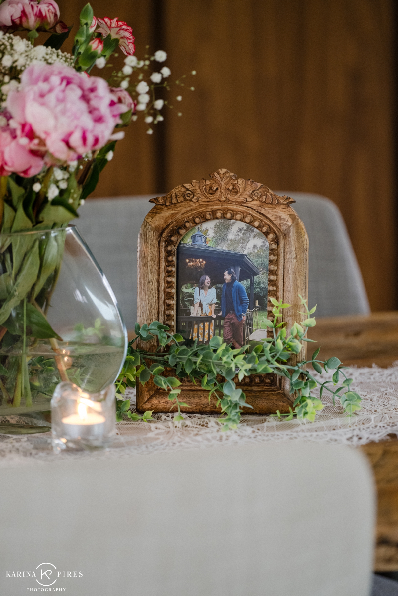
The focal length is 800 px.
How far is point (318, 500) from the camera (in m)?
0.550
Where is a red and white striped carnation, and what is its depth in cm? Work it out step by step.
Position in the image: (117, 33)
Edges: (97, 17), (135, 49)
Size in pixels = sqrt((135 - 97)**2 + (49 - 17)**2) = 50 px
Real size ~ 4.8 cm
Depth = focal length * real size / size in pixels = 800 * 4.8 / 50 = 76.8 cm
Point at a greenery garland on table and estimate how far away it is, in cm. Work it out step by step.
Position in the image: (233, 366)
Edges: (122, 369), (351, 380)
Size in pixels = sqrt((351 - 122)**2 + (380 - 369)**2) = 229 px
Real size ~ 23.4 cm
Depth = focal length * real size / size in pixels = 800 * 23.4 / 229 = 81.7 cm
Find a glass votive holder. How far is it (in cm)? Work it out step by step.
Position in the image: (82, 418)
Edges: (51, 415), (115, 420)
Size in pixels = sqrt((115 - 51)**2 + (420 - 415)**2) = 64 px
Real size ~ 5.7 cm
Depth = focal length * real size / size in pixels = 800 * 5.7 / 64 = 71.2 cm
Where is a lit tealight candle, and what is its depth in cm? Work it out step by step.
Position in the image: (85, 421)
Edges: (66, 435), (100, 409)
Size in pixels = sqrt((100 - 66)**2 + (435 - 409)**2) = 43 px
Real size ~ 3.9 cm
Depth = focal length * real size / size in pixels = 800 * 3.9 / 43 = 72.6 cm
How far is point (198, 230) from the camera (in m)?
0.850
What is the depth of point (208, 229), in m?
0.849
